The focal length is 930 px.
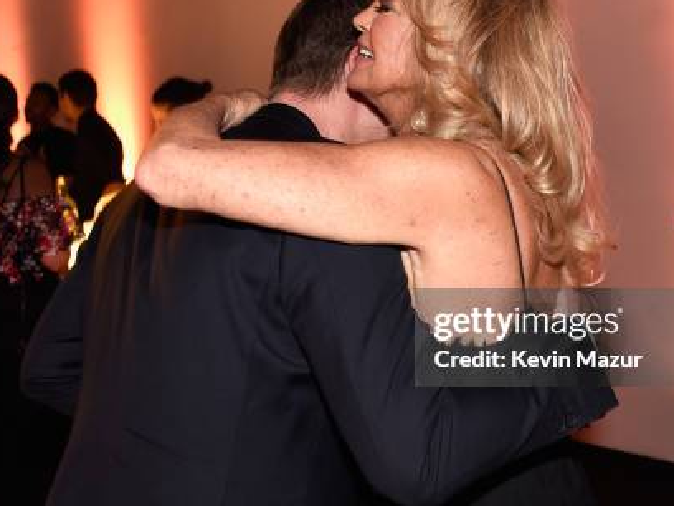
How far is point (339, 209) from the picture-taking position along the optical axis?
1.04 metres

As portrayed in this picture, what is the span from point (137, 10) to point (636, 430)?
494 centimetres

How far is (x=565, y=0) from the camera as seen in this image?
4.18 meters

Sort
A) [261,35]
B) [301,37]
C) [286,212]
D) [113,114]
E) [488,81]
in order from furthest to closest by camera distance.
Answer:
[113,114]
[261,35]
[301,37]
[488,81]
[286,212]

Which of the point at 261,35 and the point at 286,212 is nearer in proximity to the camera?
the point at 286,212

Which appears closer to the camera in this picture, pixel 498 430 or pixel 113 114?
pixel 498 430

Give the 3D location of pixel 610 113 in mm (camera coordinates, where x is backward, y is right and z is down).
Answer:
(-4086, 1195, -610)

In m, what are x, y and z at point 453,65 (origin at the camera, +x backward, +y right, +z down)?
(-1.24, 0.16, -0.25)

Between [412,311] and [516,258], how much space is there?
144mm

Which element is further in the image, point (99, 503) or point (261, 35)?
point (261, 35)

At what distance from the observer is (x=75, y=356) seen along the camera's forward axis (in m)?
1.49

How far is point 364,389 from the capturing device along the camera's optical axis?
1051mm

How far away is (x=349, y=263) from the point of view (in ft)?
3.59

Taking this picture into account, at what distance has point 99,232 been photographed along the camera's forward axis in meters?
1.49

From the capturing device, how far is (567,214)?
1302 mm

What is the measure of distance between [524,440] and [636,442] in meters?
3.35

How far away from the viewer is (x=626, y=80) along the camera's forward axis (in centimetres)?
400

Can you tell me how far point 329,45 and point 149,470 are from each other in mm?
705

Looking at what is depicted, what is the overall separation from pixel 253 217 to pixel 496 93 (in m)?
0.39

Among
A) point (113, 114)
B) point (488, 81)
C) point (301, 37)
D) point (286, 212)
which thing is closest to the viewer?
point (286, 212)

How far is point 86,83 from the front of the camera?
16.8 ft

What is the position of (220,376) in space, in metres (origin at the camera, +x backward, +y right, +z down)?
(-1.17, -0.15, 0.15)

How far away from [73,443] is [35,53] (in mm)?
8172
